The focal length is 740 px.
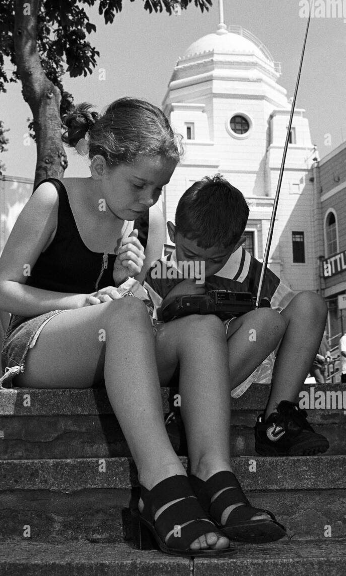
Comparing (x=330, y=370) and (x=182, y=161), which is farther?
(x=330, y=370)

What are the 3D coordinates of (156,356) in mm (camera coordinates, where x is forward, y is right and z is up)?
(2237, -49, -207)

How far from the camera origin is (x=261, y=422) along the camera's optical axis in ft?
7.70

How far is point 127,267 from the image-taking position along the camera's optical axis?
247cm

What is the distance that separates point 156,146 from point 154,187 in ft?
0.44

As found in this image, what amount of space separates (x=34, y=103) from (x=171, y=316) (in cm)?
421

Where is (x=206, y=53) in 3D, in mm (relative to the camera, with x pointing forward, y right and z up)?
(34297, 1556, 10746)

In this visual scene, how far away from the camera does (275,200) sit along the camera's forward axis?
10.4ft

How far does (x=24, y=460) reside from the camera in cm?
208

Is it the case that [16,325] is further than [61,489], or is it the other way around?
[16,325]

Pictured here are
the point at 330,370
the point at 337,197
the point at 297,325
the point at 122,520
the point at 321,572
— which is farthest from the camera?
the point at 337,197

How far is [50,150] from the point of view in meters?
6.01

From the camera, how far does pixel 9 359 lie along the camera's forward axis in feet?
7.83

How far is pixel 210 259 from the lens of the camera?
2.67 metres

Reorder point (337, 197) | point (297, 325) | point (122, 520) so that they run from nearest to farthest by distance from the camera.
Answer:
point (122, 520) < point (297, 325) < point (337, 197)

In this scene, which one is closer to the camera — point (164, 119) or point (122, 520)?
point (122, 520)

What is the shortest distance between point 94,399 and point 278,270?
1125 inches

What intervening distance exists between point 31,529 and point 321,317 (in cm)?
114

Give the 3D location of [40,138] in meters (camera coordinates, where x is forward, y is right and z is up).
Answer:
(6.05, -1.07, 1.21)

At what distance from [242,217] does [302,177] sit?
29031 mm

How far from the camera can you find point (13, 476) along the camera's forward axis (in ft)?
6.65

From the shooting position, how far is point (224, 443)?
1945 mm

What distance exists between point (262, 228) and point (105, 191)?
91.7 ft
